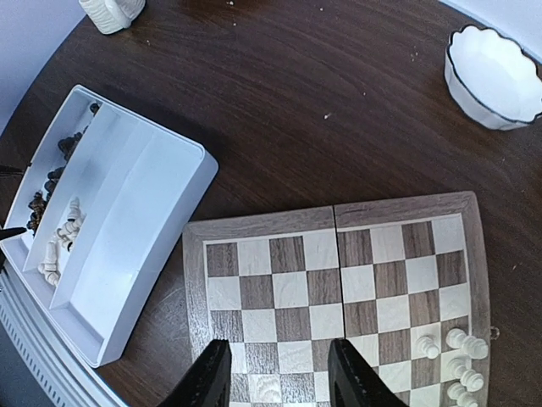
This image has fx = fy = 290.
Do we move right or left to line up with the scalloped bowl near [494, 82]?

Right.

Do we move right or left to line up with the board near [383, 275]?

Right.

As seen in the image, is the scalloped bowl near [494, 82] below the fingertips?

No.

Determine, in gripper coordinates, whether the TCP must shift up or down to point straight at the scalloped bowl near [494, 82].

Up.

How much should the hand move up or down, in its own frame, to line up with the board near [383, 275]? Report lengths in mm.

62 mm down.

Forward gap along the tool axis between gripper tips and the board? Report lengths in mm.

122 mm.

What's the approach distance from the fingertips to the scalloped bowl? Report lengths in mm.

241 mm.

